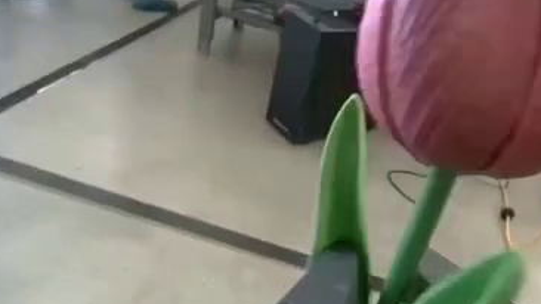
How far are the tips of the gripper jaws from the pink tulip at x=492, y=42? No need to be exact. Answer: Roughly 0.06 m
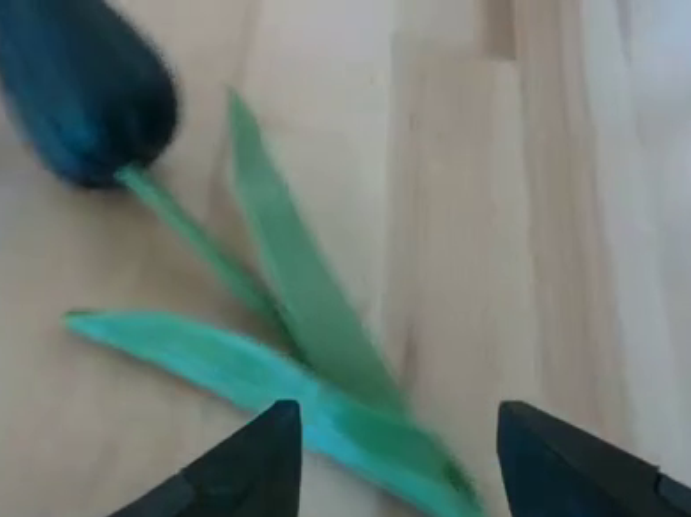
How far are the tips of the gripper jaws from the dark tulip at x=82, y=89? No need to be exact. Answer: Roughly 0.10 m
